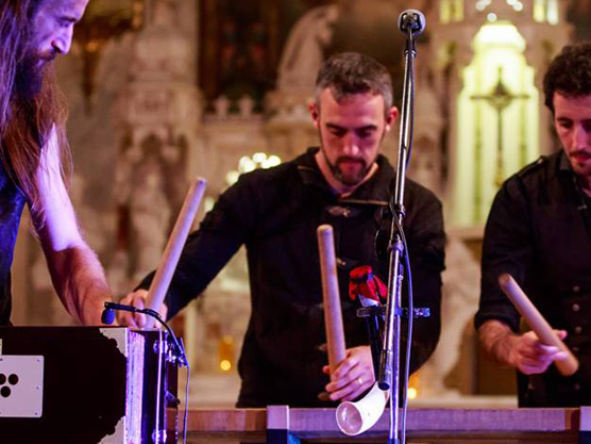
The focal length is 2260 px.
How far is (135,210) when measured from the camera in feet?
36.6

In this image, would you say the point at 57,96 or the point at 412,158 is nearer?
the point at 57,96

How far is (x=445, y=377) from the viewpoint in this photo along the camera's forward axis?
10.6 m

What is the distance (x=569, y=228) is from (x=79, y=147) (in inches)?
223

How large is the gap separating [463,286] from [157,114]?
1784 millimetres

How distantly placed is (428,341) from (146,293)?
888 mm

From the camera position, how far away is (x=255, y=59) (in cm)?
1146

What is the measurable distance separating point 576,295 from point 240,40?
5.71 m

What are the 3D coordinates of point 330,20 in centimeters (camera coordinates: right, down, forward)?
(17, -100, 1128)

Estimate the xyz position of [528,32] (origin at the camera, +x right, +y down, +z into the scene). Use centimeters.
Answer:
(109, -88, 1054)

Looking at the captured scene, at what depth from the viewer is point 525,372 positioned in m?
5.67

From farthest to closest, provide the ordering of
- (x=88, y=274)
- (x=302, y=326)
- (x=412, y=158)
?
1. (x=412, y=158)
2. (x=302, y=326)
3. (x=88, y=274)

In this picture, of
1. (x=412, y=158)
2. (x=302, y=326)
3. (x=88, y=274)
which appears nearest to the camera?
(x=88, y=274)

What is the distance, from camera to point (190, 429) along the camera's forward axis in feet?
16.1

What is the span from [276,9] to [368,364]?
20.7 feet

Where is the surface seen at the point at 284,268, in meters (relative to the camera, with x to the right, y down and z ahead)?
(-0.03, 0.13, 6.19)

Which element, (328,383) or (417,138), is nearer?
(328,383)

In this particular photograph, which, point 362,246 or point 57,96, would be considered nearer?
point 57,96

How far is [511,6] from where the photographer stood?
10.6 metres

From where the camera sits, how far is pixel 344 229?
6.16 m

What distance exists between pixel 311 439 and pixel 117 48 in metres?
6.45

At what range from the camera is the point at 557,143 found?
35.6 ft

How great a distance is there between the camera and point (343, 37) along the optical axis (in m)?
11.3
